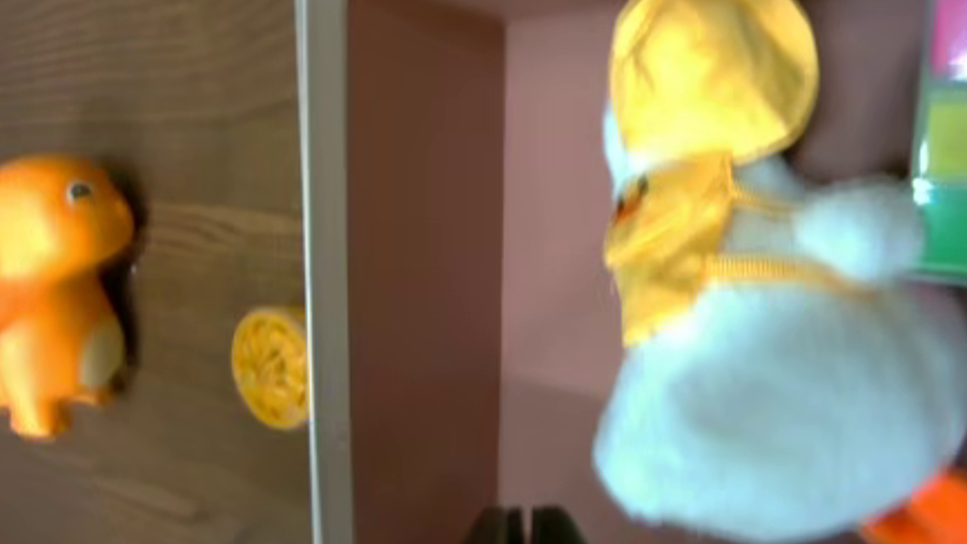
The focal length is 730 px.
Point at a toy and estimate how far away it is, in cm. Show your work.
Position in the image: (36, 319)
Edge pixels: (9, 410), (85, 163)
Span in pixels = sqrt((85 - 9)^2 + (410 - 163)^2) = 258 px
Actual span ≈ 13.0 cm
Distance from the camera = focal length * actual span / span in pixels = 730 * 13.0 / 258 = 36.8 cm
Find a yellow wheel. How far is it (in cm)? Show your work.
Position in the image: (268, 340)
Edge pixels: (267, 308), (272, 426)
Span in pixels = sqrt((272 - 267)^2 + (426 - 308)^2) = 118 px
Actual span ≈ 5.1 cm
Distance from the camera = focal length * actual span / span in pixels = 730 * 5.1 / 118 = 31.6 cm
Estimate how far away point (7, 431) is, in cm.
49.8
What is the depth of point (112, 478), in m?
0.429
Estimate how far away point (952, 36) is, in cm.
13.3
